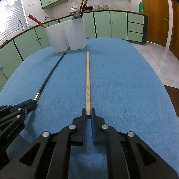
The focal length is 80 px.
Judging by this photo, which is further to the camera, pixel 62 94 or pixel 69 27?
pixel 69 27

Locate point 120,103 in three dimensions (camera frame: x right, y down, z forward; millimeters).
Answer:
(51, 23, 133)

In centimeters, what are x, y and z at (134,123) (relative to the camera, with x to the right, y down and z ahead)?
(6.7, 5.1, 10.6)

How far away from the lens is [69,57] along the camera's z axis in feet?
0.857

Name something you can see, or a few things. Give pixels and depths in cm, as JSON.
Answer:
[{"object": "wooden chopstick", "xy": [88, 81], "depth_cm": 16.9}]

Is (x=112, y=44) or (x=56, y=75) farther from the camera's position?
(x=112, y=44)

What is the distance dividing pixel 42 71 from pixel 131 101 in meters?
0.256

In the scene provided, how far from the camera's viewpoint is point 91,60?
227 millimetres

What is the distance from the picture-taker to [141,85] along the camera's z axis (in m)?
0.150

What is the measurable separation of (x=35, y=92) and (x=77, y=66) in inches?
5.02

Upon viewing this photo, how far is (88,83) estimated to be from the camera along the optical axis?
166 millimetres

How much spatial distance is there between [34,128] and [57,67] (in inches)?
6.80

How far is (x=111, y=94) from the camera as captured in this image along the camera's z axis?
0.482 feet

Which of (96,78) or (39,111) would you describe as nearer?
(39,111)

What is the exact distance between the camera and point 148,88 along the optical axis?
14.2 centimetres

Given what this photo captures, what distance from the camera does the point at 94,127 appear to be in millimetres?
83

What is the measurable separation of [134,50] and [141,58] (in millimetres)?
58

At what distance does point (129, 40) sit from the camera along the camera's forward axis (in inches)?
61.09
